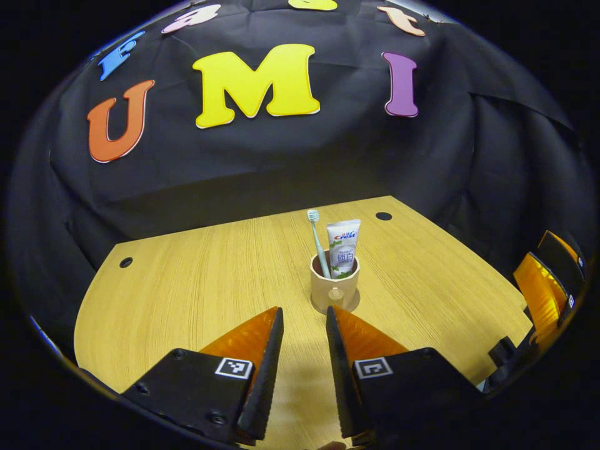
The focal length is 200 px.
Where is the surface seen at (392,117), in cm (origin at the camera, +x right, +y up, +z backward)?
(32.5, 43.8, -56.1)

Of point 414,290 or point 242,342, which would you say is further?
point 414,290

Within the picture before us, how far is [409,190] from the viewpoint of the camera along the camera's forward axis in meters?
0.70

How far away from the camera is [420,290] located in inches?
13.49

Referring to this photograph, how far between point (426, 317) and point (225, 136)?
66.9cm

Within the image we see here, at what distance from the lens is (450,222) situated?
0.76 meters

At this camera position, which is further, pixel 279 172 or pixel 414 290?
pixel 279 172

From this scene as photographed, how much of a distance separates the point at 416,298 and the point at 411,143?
634mm

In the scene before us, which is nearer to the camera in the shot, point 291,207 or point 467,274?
point 467,274

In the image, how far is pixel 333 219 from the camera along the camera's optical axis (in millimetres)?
614

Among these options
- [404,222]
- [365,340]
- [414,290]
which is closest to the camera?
[365,340]

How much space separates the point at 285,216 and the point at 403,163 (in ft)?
1.66

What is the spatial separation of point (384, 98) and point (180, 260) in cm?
87.1

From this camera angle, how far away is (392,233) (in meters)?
0.53

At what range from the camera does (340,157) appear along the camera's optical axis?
0.61 metres

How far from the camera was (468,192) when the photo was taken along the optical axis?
665mm

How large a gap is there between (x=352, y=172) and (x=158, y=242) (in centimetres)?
71.4

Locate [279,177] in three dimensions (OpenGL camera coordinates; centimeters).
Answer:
(-6.1, 16.1, -58.3)

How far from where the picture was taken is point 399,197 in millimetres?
721

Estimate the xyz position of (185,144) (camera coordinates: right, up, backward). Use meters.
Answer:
(-0.319, 0.257, -0.449)

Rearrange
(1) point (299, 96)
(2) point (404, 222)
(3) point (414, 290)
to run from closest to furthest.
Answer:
(3) point (414, 290)
(1) point (299, 96)
(2) point (404, 222)

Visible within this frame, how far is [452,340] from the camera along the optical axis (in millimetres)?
218

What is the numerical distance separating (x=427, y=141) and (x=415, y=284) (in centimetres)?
63.1
